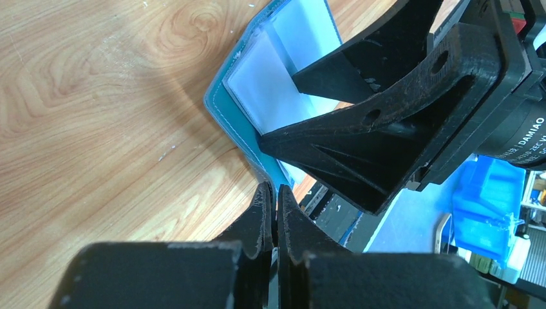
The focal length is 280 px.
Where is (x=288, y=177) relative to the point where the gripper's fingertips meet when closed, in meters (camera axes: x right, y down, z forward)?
(0.009, -0.002, 0.060)

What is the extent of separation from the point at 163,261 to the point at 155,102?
0.138m

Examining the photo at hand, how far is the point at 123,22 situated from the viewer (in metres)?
0.135

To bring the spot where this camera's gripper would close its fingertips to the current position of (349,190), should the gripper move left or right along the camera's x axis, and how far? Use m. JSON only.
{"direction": "right", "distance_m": 0.042}

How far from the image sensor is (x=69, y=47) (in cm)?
12.3

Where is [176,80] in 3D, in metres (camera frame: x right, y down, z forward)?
(-0.058, -0.044, 0.158)

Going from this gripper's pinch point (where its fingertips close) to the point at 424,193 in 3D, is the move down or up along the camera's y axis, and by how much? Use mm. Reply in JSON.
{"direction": "down", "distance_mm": 48}

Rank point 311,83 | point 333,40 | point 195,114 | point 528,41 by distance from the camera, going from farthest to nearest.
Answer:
point 333,40 > point 311,83 > point 195,114 > point 528,41

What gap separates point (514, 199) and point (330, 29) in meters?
0.748

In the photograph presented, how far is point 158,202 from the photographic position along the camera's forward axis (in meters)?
0.163

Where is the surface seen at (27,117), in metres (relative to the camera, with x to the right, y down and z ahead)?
(-0.107, -0.017, 0.117)

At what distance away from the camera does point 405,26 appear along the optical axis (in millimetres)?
154

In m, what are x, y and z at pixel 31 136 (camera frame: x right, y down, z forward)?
(-0.106, -0.009, 0.119)

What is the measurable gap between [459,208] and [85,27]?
30.04 inches

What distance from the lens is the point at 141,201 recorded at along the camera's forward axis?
0.156 metres

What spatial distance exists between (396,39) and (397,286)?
0.164 meters

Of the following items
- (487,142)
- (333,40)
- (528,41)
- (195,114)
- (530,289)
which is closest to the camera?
(528,41)

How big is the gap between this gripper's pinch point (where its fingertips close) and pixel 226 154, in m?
0.057

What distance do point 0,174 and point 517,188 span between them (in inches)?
35.45

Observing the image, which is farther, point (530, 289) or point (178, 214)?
point (530, 289)

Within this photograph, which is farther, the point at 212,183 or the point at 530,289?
the point at 530,289

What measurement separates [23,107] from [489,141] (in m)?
0.203

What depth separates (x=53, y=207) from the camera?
0.421 ft

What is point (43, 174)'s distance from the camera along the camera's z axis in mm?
124

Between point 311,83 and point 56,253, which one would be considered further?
point 311,83

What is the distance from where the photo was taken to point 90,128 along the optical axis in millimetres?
133

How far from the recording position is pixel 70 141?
0.422 ft
